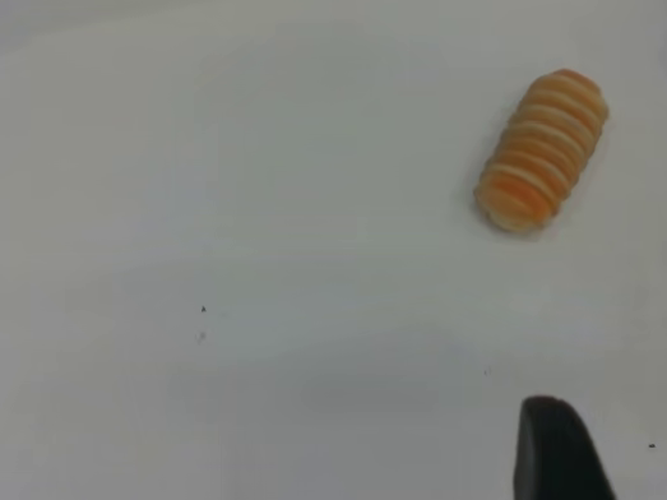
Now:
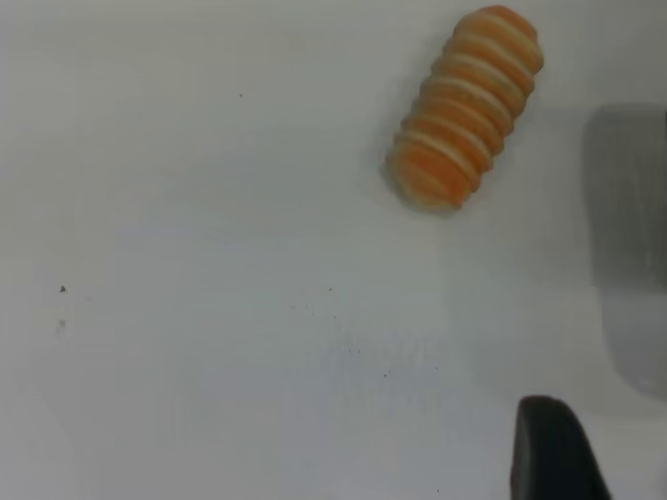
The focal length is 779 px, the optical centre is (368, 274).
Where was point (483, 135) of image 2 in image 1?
[560, 165]
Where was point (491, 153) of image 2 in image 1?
[568, 182]
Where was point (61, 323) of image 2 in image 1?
[201, 334]
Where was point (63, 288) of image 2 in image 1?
[202, 310]
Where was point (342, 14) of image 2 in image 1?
[431, 92]
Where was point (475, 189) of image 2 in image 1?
[556, 213]
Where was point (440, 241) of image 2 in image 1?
[529, 262]
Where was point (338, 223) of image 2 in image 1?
[435, 250]
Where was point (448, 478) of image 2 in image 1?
hidden
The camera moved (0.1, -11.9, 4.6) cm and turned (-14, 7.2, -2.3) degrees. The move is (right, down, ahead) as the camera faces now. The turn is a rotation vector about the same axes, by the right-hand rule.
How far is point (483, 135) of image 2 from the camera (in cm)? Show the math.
Same point in image 1: (560, 165)
Lens distortion: small
With the camera's turn undone = (560, 165) rotated by (14, -7.2, 2.3) degrees = (476, -29)
Disparity in y = -29 - 135 = -164 px
Pixels from centre = -29 - 274 = -303 px
Depth = (focal length * move down - pixels from centre * move ahead) / disparity = (779 * (-11.9) - (-303) * 4.6) / (-164) = (-9270.1 - (-1393.8)) / (-164) = -7876.3 / (-164) = 48.0 cm
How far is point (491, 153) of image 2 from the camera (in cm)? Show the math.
Same point in image 1: (568, 182)
Lens distortion: small
With the camera's turn undone = (568, 182) rotated by (14, -7.2, 2.3) degrees = (482, -9)
Disparity in y = -9 - 153 = -162 px
Pixels from centre = -9 - 274 = -283 px
Depth = (focal length * move down - pixels from centre * move ahead) / disparity = (779 * (-11.9) - (-283) * 4.6) / (-162) = (-9270.1 - (-1301.8)) / (-162) = -7968.3 / (-162) = 49.2 cm
